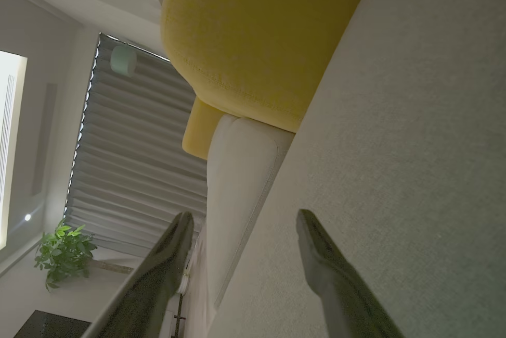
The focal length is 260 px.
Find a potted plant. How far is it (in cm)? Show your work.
Pixel: (66, 246)
Opposite edges: (55, 229), (72, 275)
Size in the image = √((72 - 55)² + (275 - 229)²) = 49 px
Physical size ≈ 64.6 cm
Depth = focal length × physical size / size in the image = 260 × 64.6 / 49 = 342.8 cm
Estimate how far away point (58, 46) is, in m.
2.990
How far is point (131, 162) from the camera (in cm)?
380.3
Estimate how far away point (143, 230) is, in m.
4.167
